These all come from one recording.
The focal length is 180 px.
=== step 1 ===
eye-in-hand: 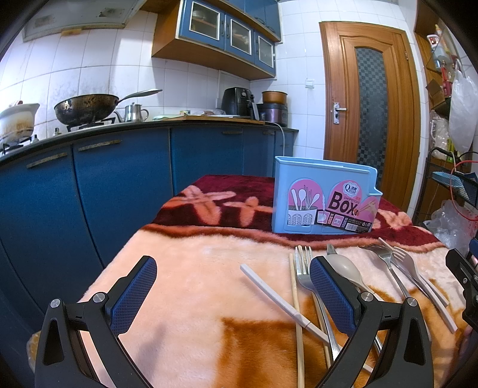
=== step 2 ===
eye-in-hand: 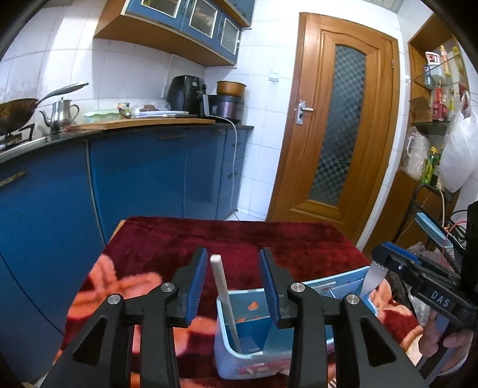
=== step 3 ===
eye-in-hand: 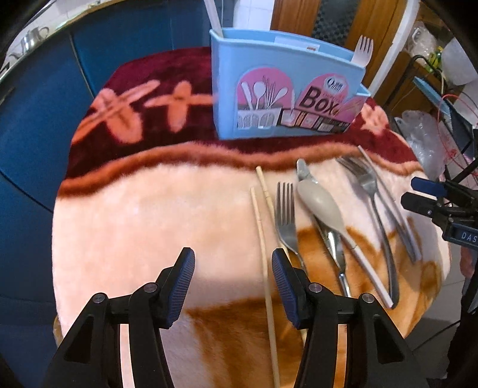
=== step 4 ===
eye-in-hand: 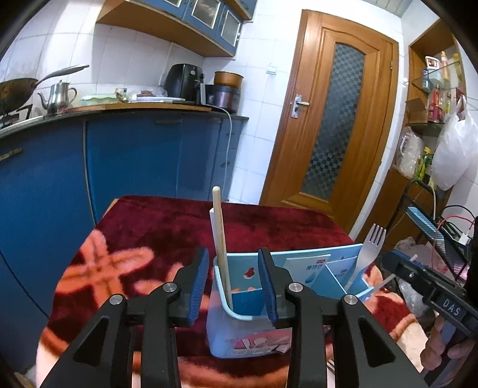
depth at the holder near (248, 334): 0.108 meters
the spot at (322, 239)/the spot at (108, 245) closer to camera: the spot at (108, 245)
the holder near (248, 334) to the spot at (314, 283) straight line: 0.117 meters
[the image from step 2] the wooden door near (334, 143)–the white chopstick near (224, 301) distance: 1.360 meters
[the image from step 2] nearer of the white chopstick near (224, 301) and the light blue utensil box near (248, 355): the light blue utensil box
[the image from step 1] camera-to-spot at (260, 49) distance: 1.154 meters
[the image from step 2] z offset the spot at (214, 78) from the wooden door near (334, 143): 0.211 meters
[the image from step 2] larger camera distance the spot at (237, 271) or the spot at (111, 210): the spot at (111, 210)
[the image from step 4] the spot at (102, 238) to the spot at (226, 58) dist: 1.648 meters
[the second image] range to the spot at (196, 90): 0.935 meters
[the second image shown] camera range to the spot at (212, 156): 1.043 meters
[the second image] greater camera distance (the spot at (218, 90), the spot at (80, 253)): the spot at (218, 90)
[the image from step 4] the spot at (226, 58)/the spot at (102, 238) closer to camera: the spot at (102, 238)
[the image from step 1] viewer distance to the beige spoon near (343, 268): 0.169 meters
